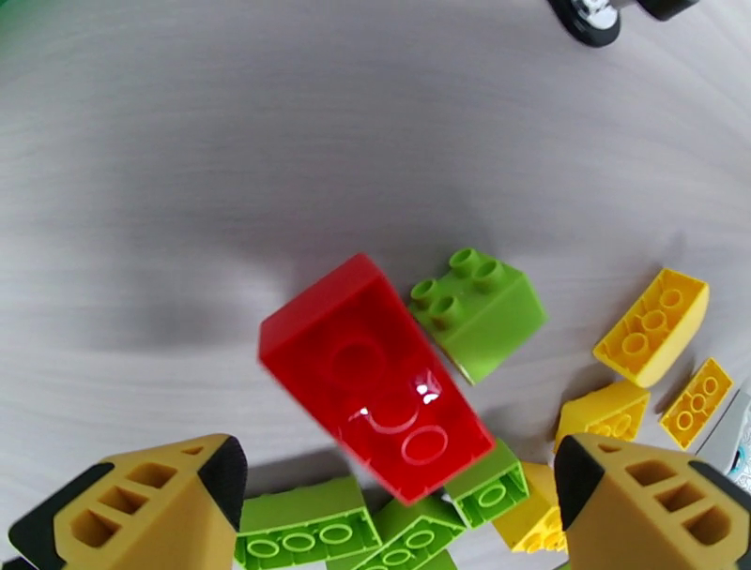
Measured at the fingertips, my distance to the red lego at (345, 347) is 4 centimeters.
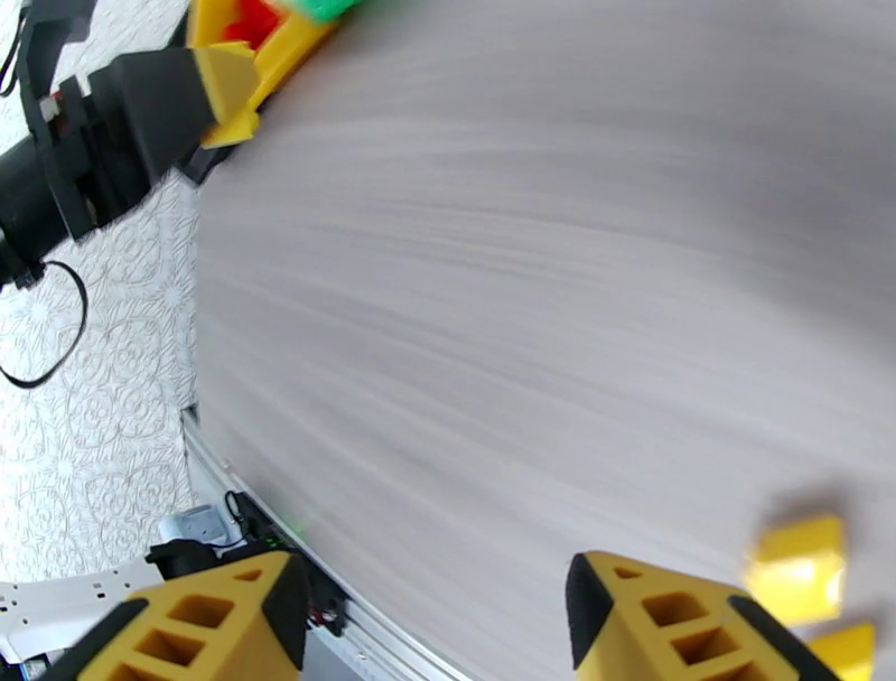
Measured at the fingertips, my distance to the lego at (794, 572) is 13 centimeters.
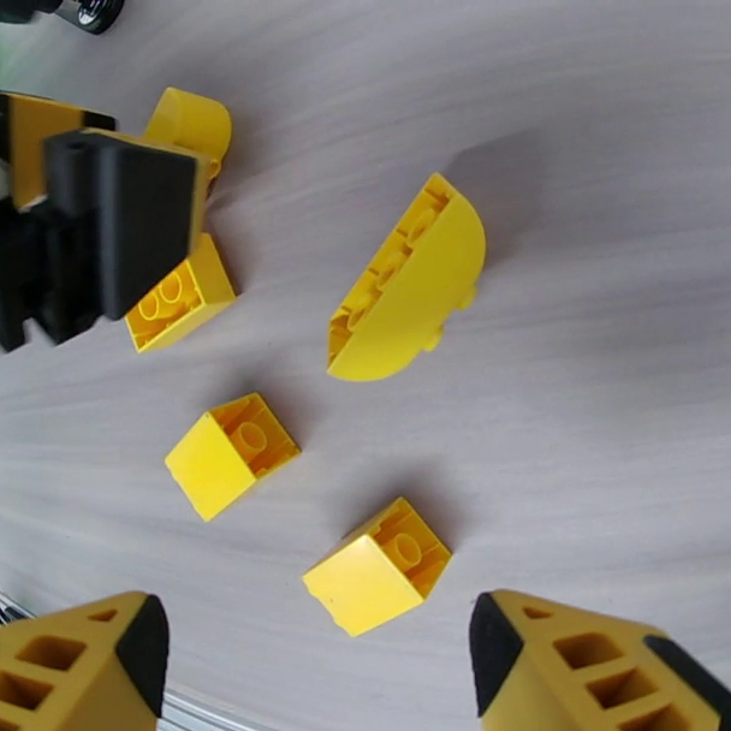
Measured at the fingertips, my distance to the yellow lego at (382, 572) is 7 centimeters.
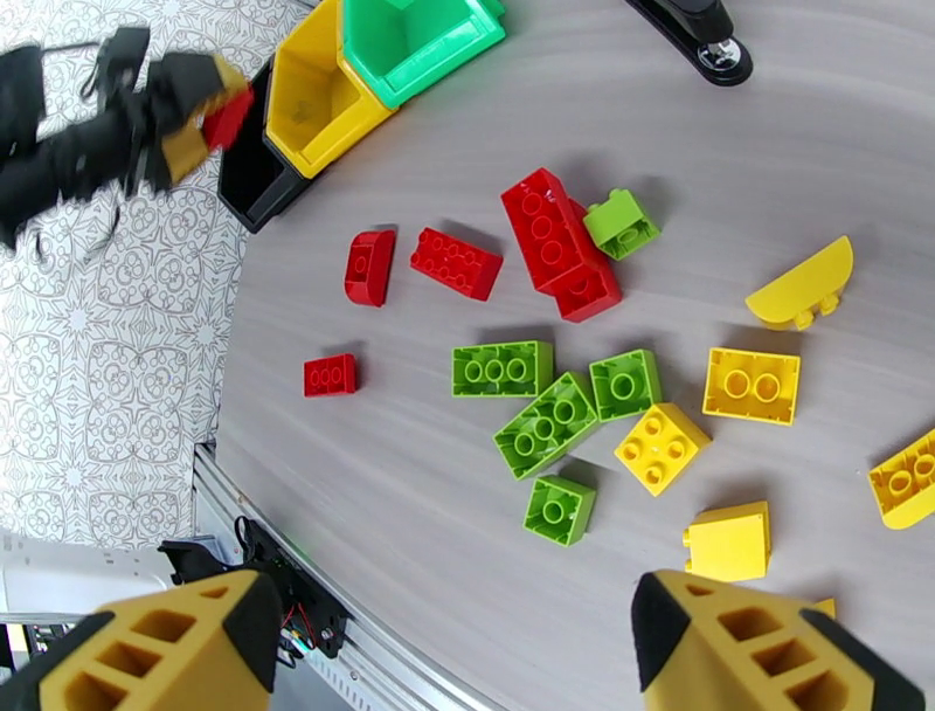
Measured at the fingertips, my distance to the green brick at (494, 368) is 22 centimeters.
